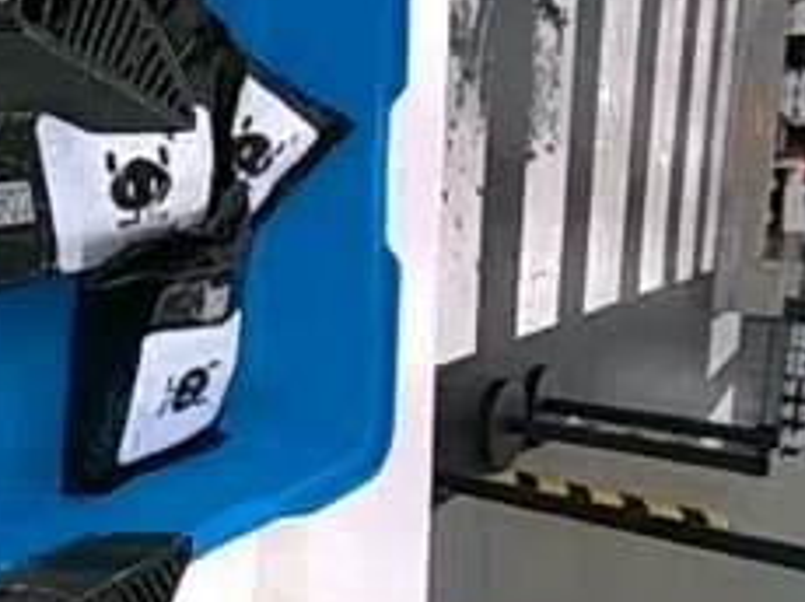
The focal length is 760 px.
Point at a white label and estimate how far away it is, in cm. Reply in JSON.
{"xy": [124, 180], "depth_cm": 27.6}
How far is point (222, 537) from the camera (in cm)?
31.9
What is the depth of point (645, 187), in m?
4.021
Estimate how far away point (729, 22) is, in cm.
555.8
